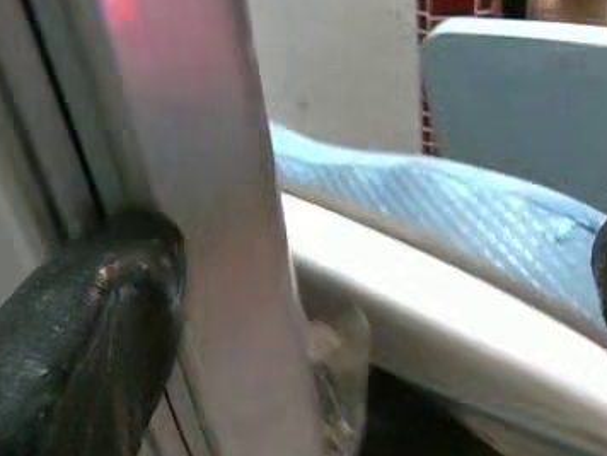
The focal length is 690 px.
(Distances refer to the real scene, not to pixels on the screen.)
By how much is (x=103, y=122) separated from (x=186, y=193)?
0.018 m

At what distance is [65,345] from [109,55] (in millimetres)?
37

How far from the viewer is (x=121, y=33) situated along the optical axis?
8.5 centimetres

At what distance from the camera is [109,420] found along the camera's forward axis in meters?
0.073

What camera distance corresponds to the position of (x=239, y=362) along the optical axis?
13.2cm

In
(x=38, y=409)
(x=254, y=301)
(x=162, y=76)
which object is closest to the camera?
(x=38, y=409)

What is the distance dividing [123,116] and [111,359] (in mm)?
32

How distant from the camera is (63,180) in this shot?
9.5 centimetres

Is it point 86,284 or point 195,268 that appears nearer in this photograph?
point 86,284

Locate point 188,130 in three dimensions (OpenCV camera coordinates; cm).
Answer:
(-1.6, -1.4, 10.0)

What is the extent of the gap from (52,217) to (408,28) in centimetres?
72.9

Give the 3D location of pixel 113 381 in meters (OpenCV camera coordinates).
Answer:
(-0.020, 0.016, 0.073)

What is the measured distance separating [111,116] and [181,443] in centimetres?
6.6

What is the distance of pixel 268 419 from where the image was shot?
0.496ft

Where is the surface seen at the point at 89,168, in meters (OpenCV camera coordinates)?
(-0.029, -0.008, 0.094)

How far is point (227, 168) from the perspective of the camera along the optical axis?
11.0cm

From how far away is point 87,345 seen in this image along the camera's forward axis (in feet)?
0.226

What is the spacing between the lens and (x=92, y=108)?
0.287ft

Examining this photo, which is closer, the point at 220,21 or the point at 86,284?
the point at 86,284

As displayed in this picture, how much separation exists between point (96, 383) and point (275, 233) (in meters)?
0.064

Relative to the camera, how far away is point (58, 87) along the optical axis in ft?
0.287

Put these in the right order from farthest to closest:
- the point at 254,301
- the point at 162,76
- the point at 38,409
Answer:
the point at 254,301 → the point at 162,76 → the point at 38,409
